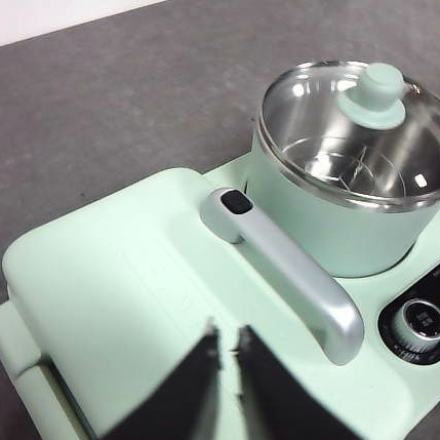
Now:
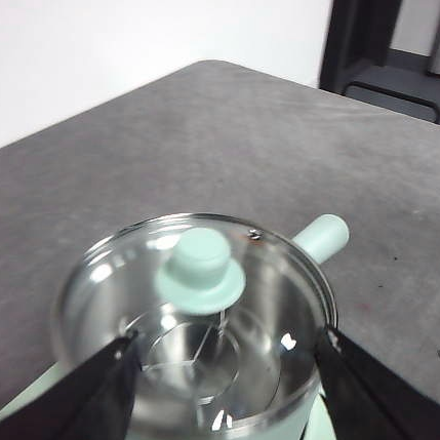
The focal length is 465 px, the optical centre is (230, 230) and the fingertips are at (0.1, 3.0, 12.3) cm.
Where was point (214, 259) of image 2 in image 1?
[392, 86]
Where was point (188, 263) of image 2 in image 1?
[371, 85]
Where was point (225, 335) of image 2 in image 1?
[361, 172]
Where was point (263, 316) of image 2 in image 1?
[395, 163]
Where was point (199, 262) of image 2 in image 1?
[380, 86]
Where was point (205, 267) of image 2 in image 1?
[384, 91]
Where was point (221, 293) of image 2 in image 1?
[386, 117]
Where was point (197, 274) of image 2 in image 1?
[376, 95]
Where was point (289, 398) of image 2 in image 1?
[420, 196]
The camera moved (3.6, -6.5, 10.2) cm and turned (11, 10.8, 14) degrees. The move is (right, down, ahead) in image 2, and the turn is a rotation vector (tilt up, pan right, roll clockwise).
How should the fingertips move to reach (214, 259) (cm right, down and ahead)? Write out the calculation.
Same point in image 1: (392, 86)
Lens distortion: small
With the camera's turn undone = (392, 86) rotated by (-11, -10.8, -14) degrees = (269, 161)
Shift in y = 161 - 259 = -98 px
Pixels from centre = 161 - 230 = -69 px
Depth = (focal length · move down - pixels from centre · move ahead) / shift = (465 · (-6.5) - (-69) · 10.2) / (-98) = (-3022.5 - (-703.8)) / (-98) = -2318.7 / (-98) = 23.7 cm
Right of the camera = (x - centre x) · depth / focal length = (214 - 230) · 23.7 / 465 = -0.8 cm
Down from the camera = (y - centre y) · depth / focal length = (259 - 230) · 23.7 / 465 = 1.5 cm
From the fingertips = (right, down, depth) - fingertips = (-0.8, 1.5, 23.7) - (0.1, 3.0, 12.3) = (-0.9, -1.5, 11.4) cm
If I closed now, would that point be between the fingertips? no
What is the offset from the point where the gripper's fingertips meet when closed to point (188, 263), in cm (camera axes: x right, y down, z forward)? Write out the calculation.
Same point in image 1: (371, 85)
Lens distortion: small
With the camera's turn undone = (371, 85) rotated by (-11, -10.8, -14) degrees = (251, 164)
Shift in y = 164 - 263 = -99 px
Pixels from centre = 164 - 230 = -66 px
Depth = (focal length · move down - pixels from centre · move ahead) / shift = (465 · (-6.5) - (-66) · 10.2) / (-99) = (-3022.5 - (-673.2)) / (-99) = -2349.3 / (-99) = 23.7 cm
Right of the camera = (x - centre x) · depth / focal length = (188 - 230) · 23.7 / 465 = -2.1 cm
Down from the camera = (y - centre y) · depth / focal length = (263 - 230) · 23.7 / 465 = 1.7 cm
From the fingertips = (right, down, depth) - fingertips = (-2.1, 1.7, 23.7) - (0.1, 3.0, 12.3) = (-2.2, -1.3, 11.4) cm
If I closed now, would that point be between the fingertips? no
